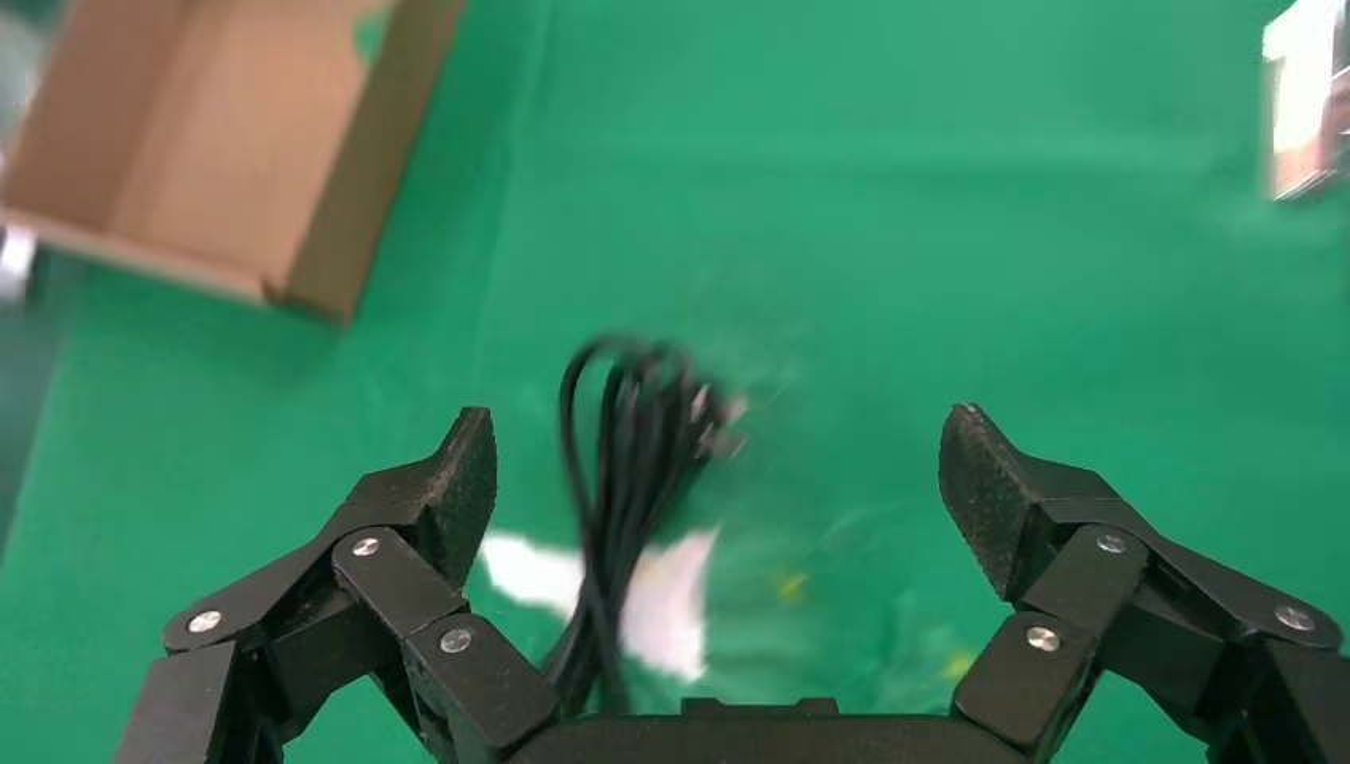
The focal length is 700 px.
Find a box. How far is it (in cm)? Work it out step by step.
Pixel: (209, 158)
Edge pixels: (51, 56), (401, 169)
Size in the image = √((401 − 51)² + (169 − 56)²) = 368 px
Physical size ≈ 17.8 cm
Distance from the camera = focal length × physical size / size in the image = 700 × 17.8 / 368 = 33.9 cm
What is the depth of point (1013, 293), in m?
0.289
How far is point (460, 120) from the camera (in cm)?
35.2
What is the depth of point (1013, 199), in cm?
29.5
